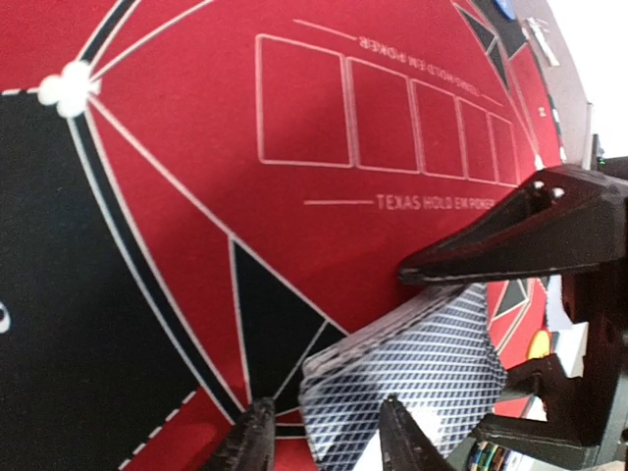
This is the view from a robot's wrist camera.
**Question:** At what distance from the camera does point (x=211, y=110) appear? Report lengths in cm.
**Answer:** 8.6 cm.

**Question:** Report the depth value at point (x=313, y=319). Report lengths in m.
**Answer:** 0.105 m.

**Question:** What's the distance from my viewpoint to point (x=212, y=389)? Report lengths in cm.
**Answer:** 8.6 cm.

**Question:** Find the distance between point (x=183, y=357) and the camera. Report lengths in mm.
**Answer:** 81 mm.

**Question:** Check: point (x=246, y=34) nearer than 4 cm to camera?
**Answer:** Nope.

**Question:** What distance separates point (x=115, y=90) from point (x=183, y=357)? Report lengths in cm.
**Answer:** 7.5 cm.

